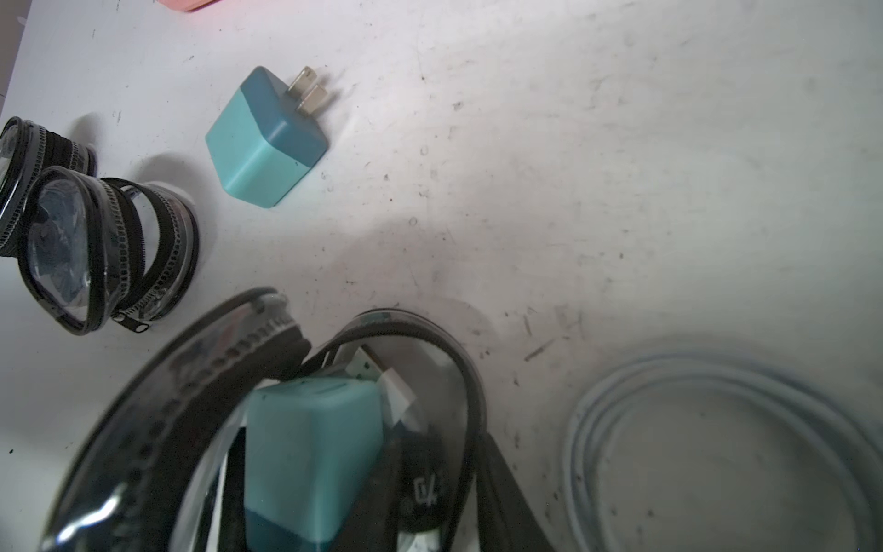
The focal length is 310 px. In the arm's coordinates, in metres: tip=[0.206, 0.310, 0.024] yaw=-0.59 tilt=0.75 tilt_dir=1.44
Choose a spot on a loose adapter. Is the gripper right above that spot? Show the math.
Loose adapter: pixel (268, 138)
Spot straight below the gripper: (457, 435)
Error right in the image: about -0.075 m
Error up in the image: about 0.108 m
Image right, in the arm's axes = (cos(yaw), sin(yaw)) = (cos(-0.59), sin(-0.59)) = (0.831, -0.556)
Image up, in the arm's axes = (-sin(yaw), cos(yaw)) = (0.556, 0.831)
Move = error right * image right + error up * image up = -0.075 * (0.831, -0.556) + 0.108 * (0.556, 0.831) = (-0.002, 0.131) m
Goal = tip + move = (0.206, 0.310) + (-0.002, 0.131) = (0.204, 0.441) m
Length of the move = sqrt((-0.002)^2 + 0.131^2) = 0.131 m
Lined up (within 0.02 m)? 0.131 >= 0.02, so no
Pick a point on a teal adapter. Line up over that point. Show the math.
Teal adapter: pixel (309, 454)
Spot straight below the gripper: (457, 435)
Error right in the image: about -0.025 m
Error up in the image: about 0.004 m
Image right, in the arm's axes = (cos(yaw), sin(yaw)) = (cos(-0.59), sin(-0.59)) = (0.831, -0.556)
Image up, in the arm's axes = (-sin(yaw), cos(yaw)) = (0.556, 0.831)
Move = error right * image right + error up * image up = -0.025 * (0.831, -0.556) + 0.004 * (0.556, 0.831) = (-0.019, 0.017) m
Goal = tip + move = (0.206, 0.310) + (-0.019, 0.017) = (0.187, 0.327) m
Length of the move = sqrt((-0.019)^2 + 0.017^2) = 0.025 m
Already lined up (within 0.02 m)? 0.025 >= 0.02, so no
